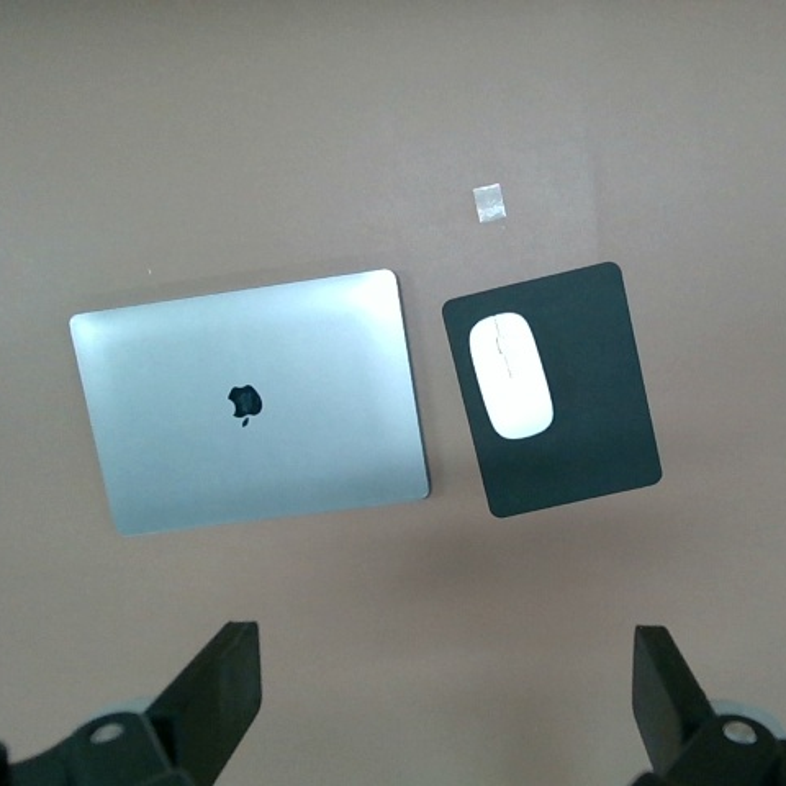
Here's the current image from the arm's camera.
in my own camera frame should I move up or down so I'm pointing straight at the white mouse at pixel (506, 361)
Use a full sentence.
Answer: To face the white mouse at pixel (506, 361) head-on, the arm should shift in its camera frame up.
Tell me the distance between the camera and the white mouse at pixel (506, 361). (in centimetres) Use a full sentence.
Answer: The white mouse at pixel (506, 361) appears at a camera distance of 57.1 centimetres.
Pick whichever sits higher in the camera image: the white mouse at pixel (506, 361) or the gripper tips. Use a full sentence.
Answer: The white mouse at pixel (506, 361) is higher in the camera image.
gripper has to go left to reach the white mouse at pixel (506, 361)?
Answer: nope
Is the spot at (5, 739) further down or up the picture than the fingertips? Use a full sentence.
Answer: The spot at (5, 739) is further down in the picture.
